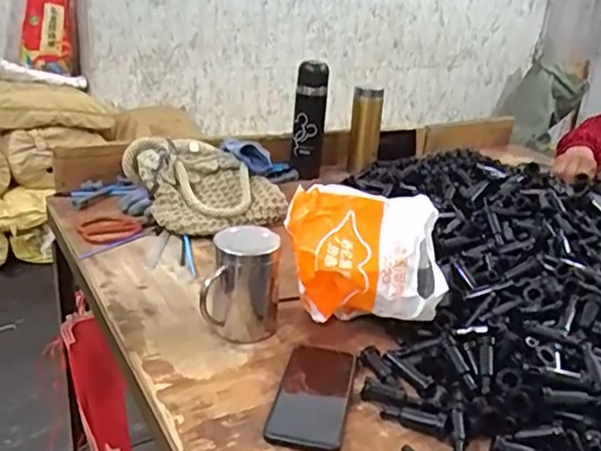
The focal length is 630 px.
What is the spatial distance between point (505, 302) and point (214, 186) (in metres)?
0.518

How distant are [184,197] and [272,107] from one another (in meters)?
1.739

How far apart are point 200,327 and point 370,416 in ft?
0.777

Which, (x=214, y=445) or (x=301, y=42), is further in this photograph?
(x=301, y=42)

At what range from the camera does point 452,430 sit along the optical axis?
1.964 feet

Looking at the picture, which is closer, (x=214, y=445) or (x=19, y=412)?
(x=214, y=445)

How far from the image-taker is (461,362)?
2.235 feet

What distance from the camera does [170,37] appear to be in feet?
8.300

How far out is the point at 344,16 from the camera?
2748mm

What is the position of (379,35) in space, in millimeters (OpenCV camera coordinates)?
(347, -838, 2778)

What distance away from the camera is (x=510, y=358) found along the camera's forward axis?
0.668 metres

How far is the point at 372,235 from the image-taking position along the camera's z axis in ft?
2.462

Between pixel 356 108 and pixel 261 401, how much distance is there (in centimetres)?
74.8

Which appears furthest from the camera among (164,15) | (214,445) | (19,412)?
(164,15)

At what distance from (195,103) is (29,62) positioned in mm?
663

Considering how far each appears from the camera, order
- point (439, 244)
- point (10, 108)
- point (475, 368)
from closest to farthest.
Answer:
point (475, 368), point (439, 244), point (10, 108)

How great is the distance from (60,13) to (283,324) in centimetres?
197.3

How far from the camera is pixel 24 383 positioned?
5.723ft

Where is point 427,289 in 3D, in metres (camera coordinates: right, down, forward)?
(0.150, 0.075, 0.742)

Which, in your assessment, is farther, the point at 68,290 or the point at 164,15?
the point at 164,15

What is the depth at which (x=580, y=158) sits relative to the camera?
1198mm

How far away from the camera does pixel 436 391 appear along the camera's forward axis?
0.650 metres

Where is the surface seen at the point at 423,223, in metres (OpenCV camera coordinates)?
(0.145, -0.003, 0.741)
